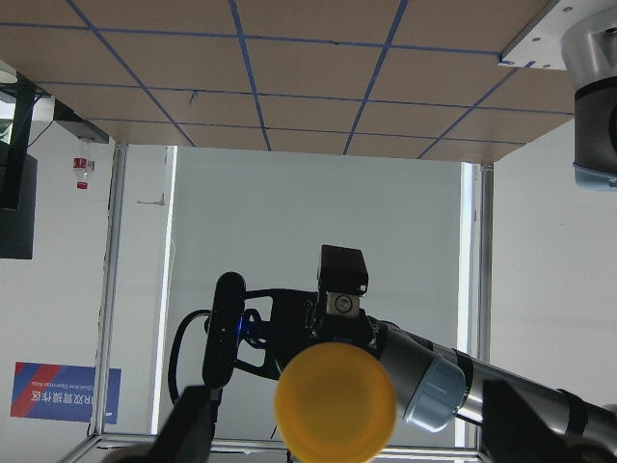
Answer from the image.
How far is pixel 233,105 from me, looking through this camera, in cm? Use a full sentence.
The z-distance from the camera to pixel 233,105 is 104.3 centimetres.
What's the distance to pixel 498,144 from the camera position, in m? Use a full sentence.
Relative to the camera, pixel 498,144 sits at a depth of 1.246 metres.
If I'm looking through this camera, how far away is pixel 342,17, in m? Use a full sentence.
The estimated depth of pixel 342,17 from the camera is 0.661 metres.
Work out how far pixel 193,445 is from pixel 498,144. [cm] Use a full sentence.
Between pixel 193,445 and pixel 498,144, the distance is 128.7 centimetres.
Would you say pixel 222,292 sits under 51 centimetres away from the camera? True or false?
true
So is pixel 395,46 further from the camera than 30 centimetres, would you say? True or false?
true
